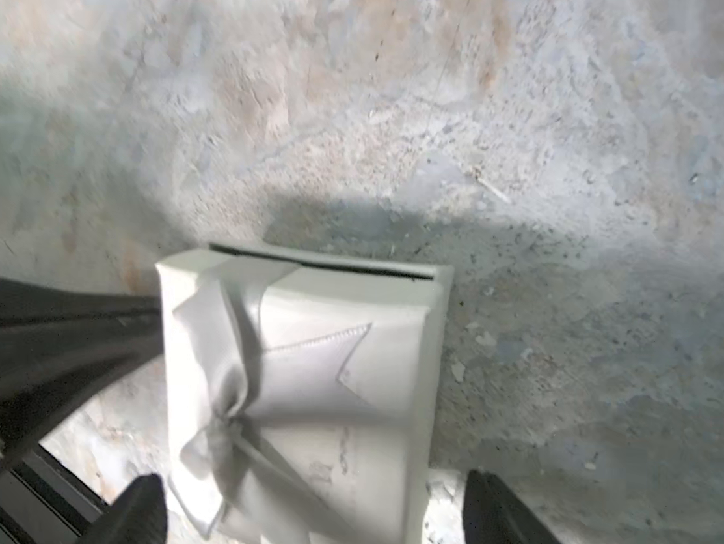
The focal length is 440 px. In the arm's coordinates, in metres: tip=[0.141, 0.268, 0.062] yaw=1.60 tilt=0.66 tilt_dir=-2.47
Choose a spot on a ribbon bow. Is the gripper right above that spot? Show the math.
Ribbon bow: pixel (278, 386)
Where the gripper would land: (378, 422)
Offset right in the picture ≈ -0.012 m
Offset up in the picture ≈ 0.019 m
Picture right, in the arm's axes = (cos(yaw), sin(yaw)) = (cos(1.60), sin(1.60)) = (-0.029, 1.000)
Picture up, in the arm's axes = (-sin(yaw), cos(yaw)) = (-1.000, -0.029)
Move = offset right * picture right + offset up * picture up = -0.012 * (-0.029, 1.000) + 0.019 * (-1.000, -0.029) = (-0.019, -0.013) m
New position = tip + move = (0.141, 0.268) + (-0.019, -0.013) = (0.122, 0.255) m
Distance to move = sqrt((-0.019)^2 + (-0.013)^2) = 0.023 m
Lined up (within 0.02 m)? 0.023 >= 0.02, so no
